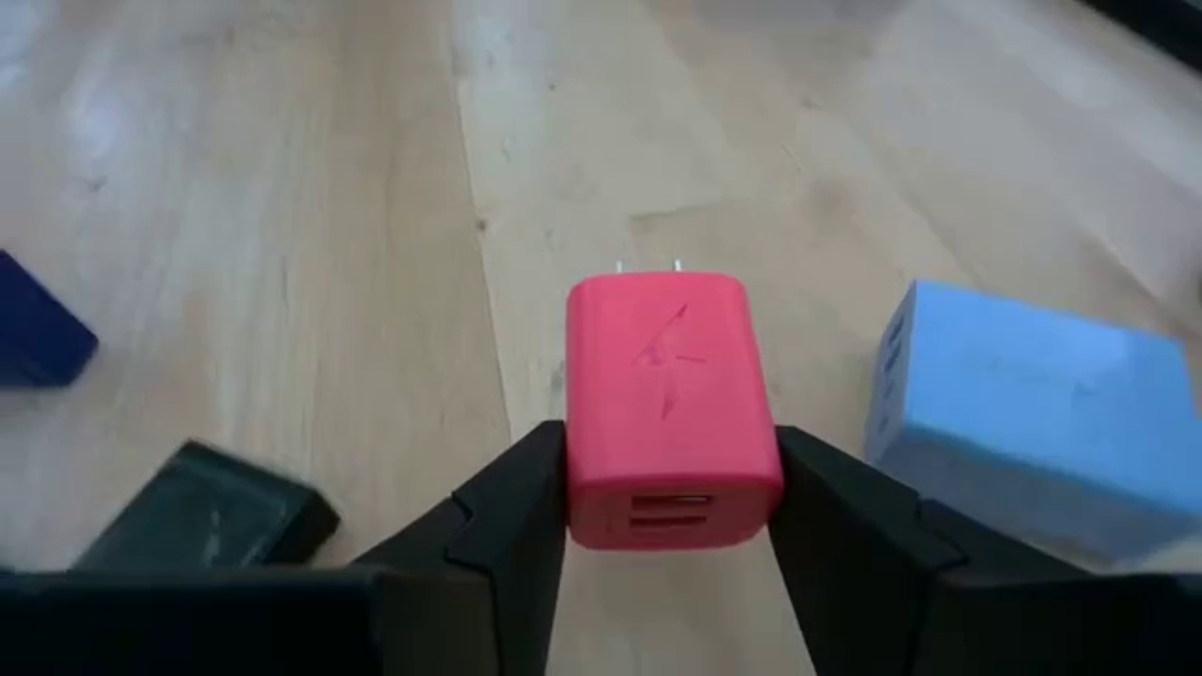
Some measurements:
Operator: Determine whether the red charger located at (671,406) is wider than 13mm. Return a boolean.
Robot: true
Operator: So how far away from us is the red charger located at (671,406) in this picture in mm?
Robot: approx. 86mm
Operator: I'd like the distance from the camera to the light blue block located at (1024,425). I need it in mm.
Robot: approx. 115mm
Operator: Determine the length of the red charger located at (671,406). I need it in mm.
Robot: approx. 45mm
